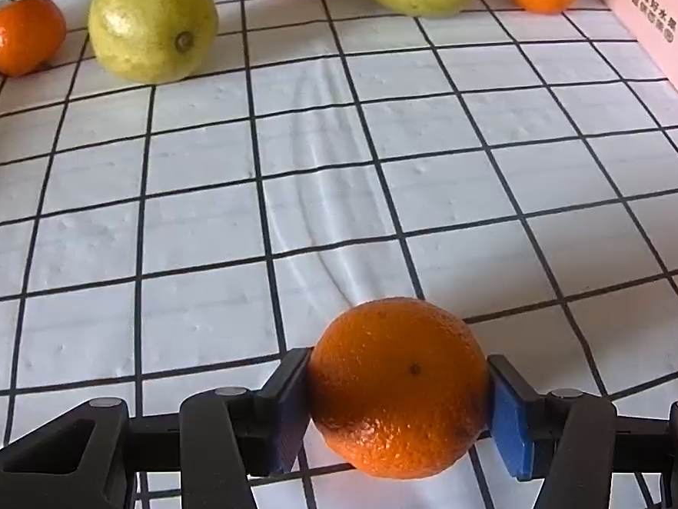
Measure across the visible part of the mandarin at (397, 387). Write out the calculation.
Actual size ~ 4.3 cm
Edge pixels: (392, 298), (404, 478)
Size in pixels = sqrt((404 - 392)**2 + (478 - 298)**2) = 180 px
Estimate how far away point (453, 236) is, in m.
0.21
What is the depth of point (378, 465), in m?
0.12
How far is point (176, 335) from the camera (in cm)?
17.4
